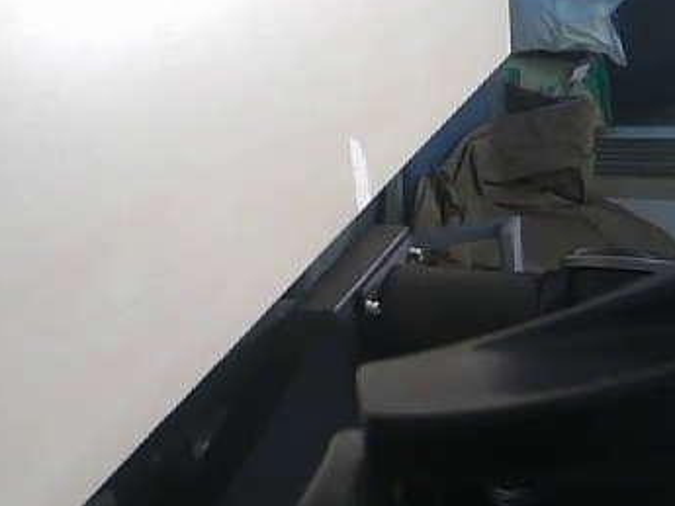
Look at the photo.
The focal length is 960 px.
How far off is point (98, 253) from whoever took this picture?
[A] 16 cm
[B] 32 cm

B

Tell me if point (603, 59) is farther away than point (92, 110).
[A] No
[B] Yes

B

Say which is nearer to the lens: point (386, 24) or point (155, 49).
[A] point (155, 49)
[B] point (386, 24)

A

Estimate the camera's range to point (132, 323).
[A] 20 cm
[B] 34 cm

B

